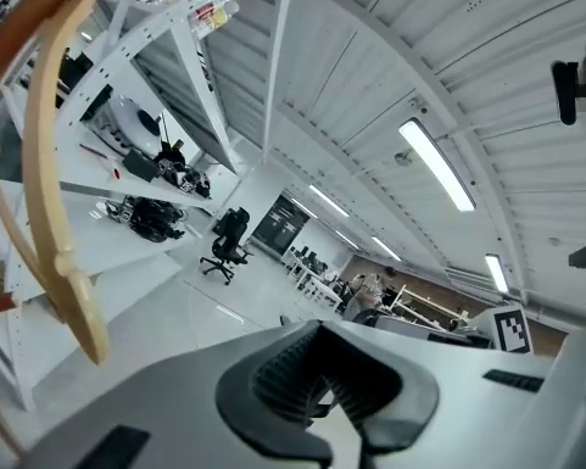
- the surface at (271, 305)–the surface at (251, 310) distance (feet): 2.2
- the surface at (271, 305) depth from viewpoint (feet): 10.6
- the surface at (251, 310) depth (feet): 8.6
- Euclidean the surface at (424, 288)–the surface at (391, 322) (feet): 16.8
- viewer distance to the surface at (390, 152) (feet): 7.0
- distance camera to the surface at (424, 288) (feet): 12.8
